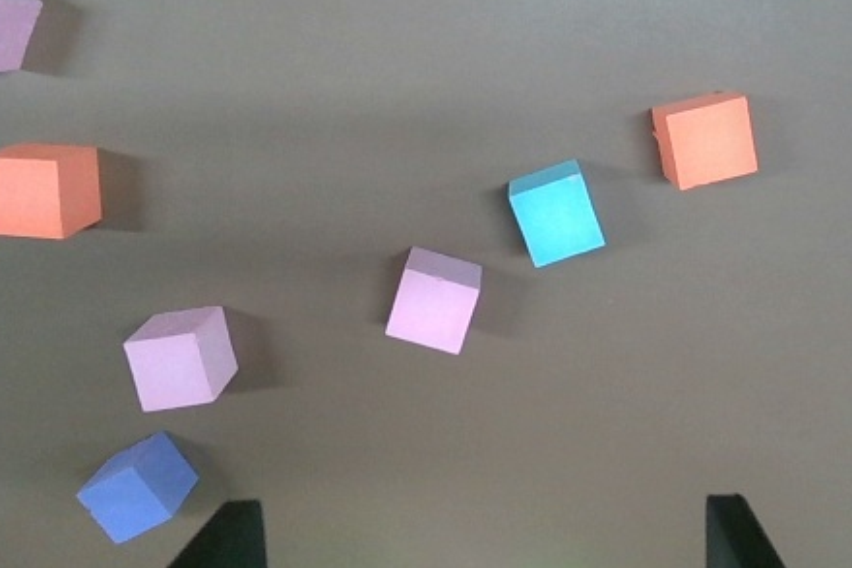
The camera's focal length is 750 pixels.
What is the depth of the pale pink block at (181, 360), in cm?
64.5
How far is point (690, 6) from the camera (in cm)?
59.2
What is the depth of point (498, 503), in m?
0.714
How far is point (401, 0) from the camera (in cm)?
58.5
